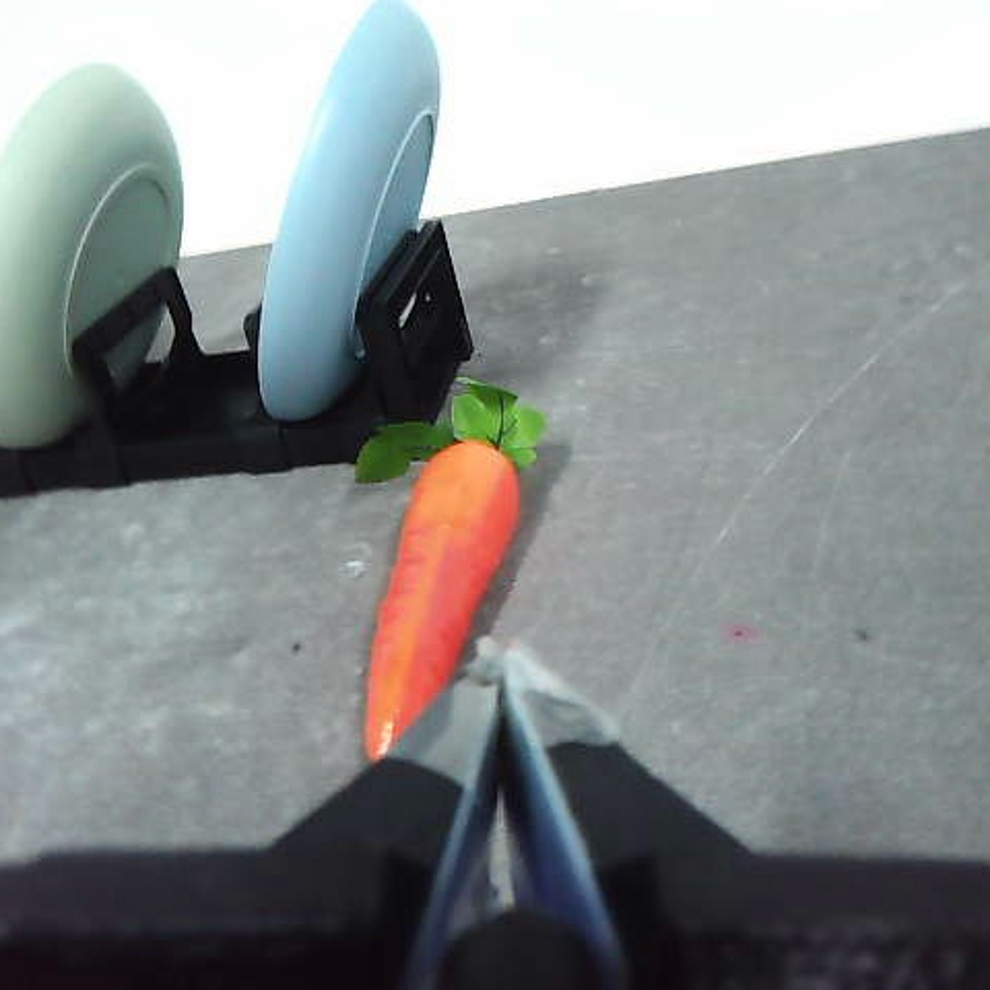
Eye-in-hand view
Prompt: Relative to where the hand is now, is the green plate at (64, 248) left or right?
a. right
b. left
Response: b

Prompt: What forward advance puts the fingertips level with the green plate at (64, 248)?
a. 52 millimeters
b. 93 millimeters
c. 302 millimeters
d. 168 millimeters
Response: c

